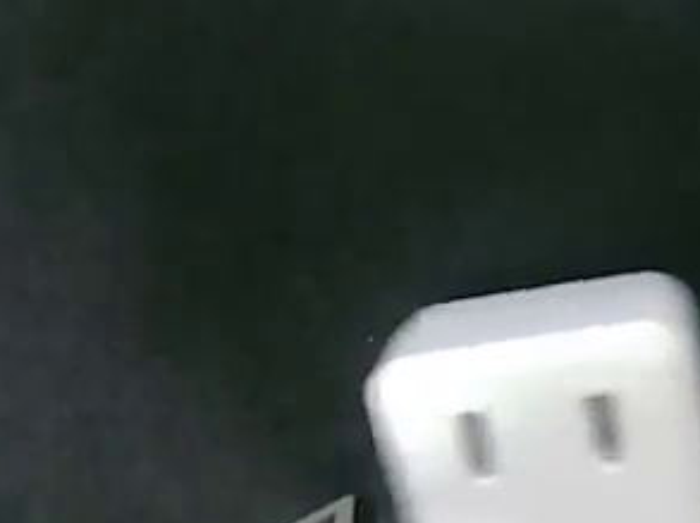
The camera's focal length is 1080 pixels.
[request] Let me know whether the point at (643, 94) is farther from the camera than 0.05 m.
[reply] Yes
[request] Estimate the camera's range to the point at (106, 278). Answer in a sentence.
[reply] In this image, the depth of the point at (106, 278) is roughly 0.133 m.
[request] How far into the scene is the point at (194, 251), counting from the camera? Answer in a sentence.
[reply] Seen from the camera, the point at (194, 251) lies at a depth of 0.129 m.
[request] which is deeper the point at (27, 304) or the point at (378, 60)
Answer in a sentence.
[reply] When the point at (27, 304) and the point at (378, 60) are compared by camera distance, the farther is the point at (27, 304).
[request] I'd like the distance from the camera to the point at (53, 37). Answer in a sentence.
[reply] The point at (53, 37) has a depth from the camera of 0.128 m.
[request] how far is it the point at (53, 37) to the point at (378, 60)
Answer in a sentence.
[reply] The segment joining the point at (53, 37) and the point at (378, 60) has a length of 0.038 m.
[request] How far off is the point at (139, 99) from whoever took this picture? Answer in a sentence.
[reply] The point at (139, 99) is at a depth of 0.126 m.
